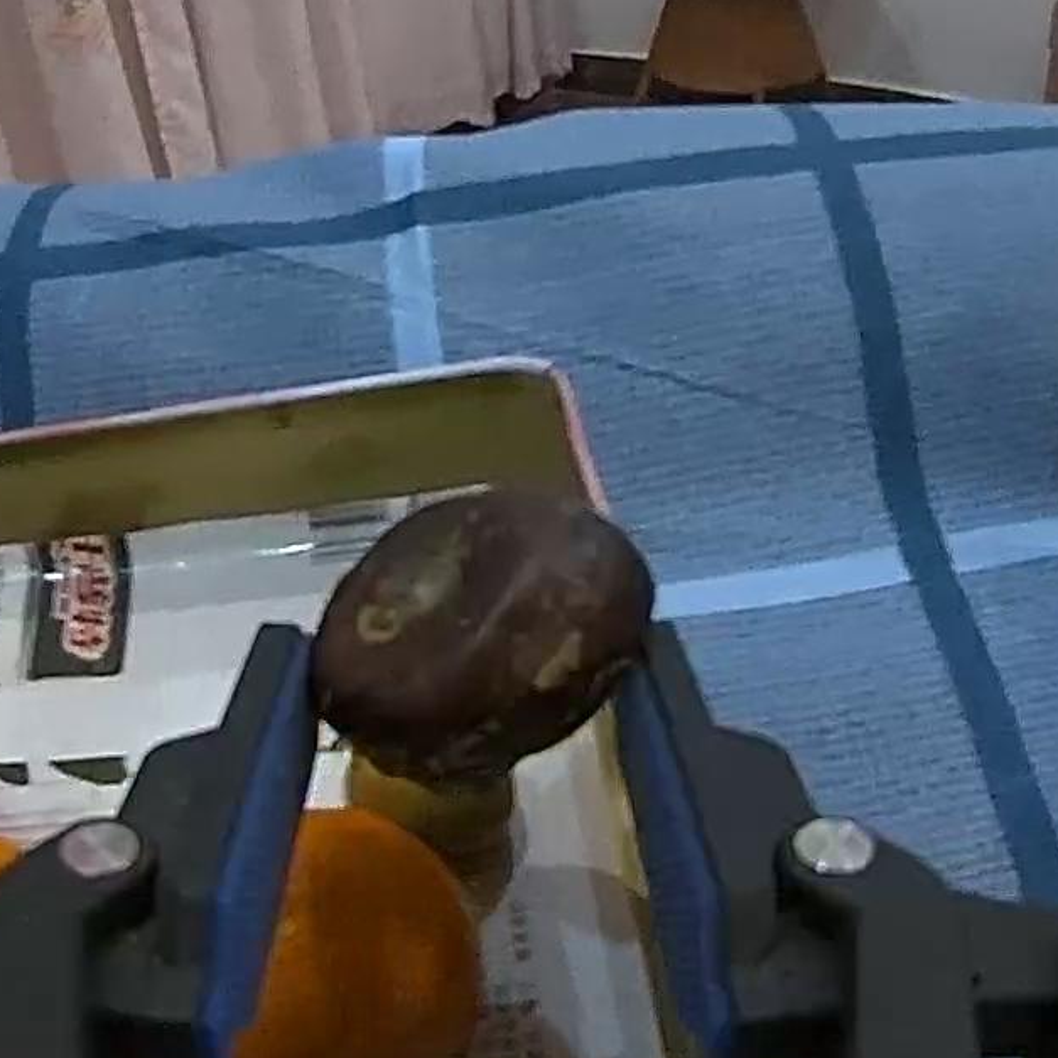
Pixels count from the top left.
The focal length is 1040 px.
What is the true 3D distance from the dark brown round fruit at (481, 633) to the orange at (355, 962)?
(A) 2 cm
(B) 5 cm
=> (B) 5 cm
What depth would a depth sensor at the camera report for the dark brown round fruit?
(A) 10 cm
(B) 2 cm
(C) 5 cm
(D) 22 cm
=> (A) 10 cm
What's the dark brown round fruit's width?
(A) 9 cm
(B) 4 cm
(C) 2 cm
(D) 6 cm
=> (B) 4 cm
